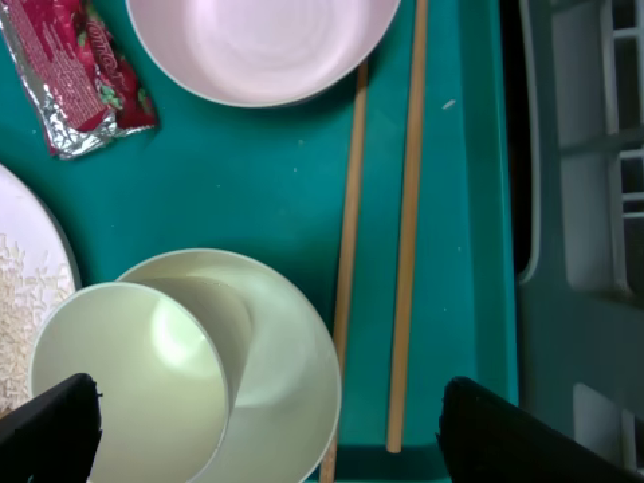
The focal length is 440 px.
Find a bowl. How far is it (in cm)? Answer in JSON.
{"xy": [252, 52], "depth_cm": 21.0}
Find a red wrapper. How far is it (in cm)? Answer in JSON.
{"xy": [89, 95], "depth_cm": 20.6}
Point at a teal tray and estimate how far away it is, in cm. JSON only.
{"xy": [226, 180], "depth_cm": 23.2}
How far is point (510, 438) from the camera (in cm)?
6.9
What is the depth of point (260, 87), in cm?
20.8
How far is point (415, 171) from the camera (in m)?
0.21
